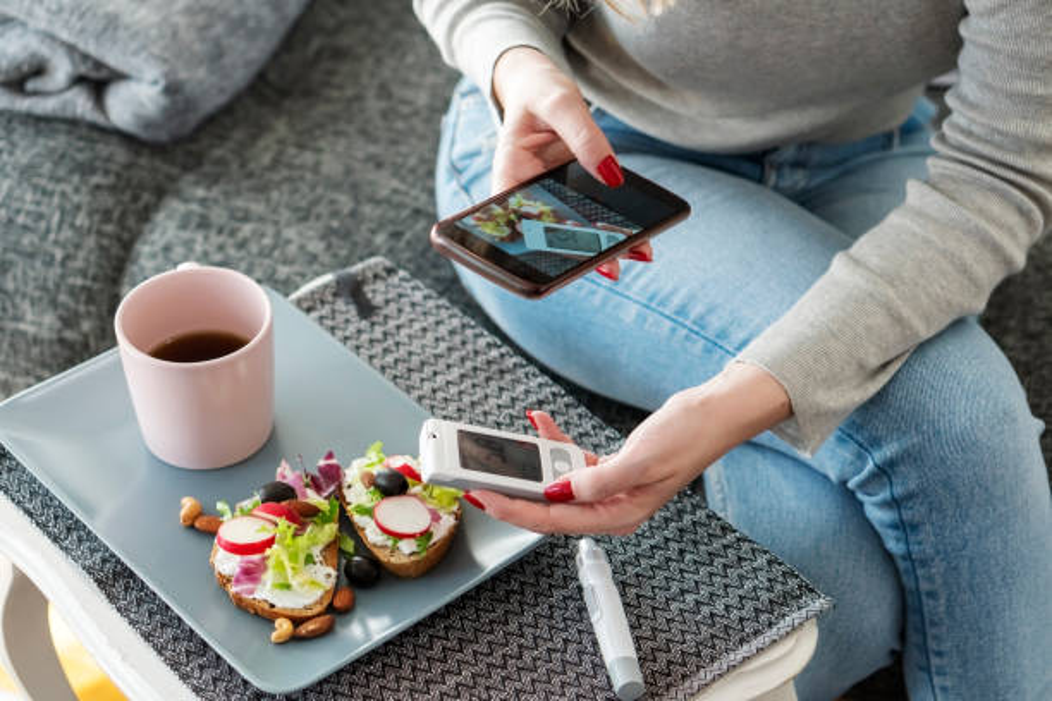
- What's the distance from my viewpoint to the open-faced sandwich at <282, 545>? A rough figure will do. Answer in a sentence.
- The open-faced sandwich at <282, 545> lies at roughly 86 centimetres from the camera.
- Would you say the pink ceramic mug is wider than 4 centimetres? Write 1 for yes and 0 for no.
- 1
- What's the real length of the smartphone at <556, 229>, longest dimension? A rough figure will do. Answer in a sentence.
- Physically, the smartphone at <556, 229> is about 14 centimetres in length.
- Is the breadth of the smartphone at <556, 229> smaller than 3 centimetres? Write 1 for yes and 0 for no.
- 0
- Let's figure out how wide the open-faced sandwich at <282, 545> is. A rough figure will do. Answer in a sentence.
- The open-faced sandwich at <282, 545> is roughly 7 centimetres across.
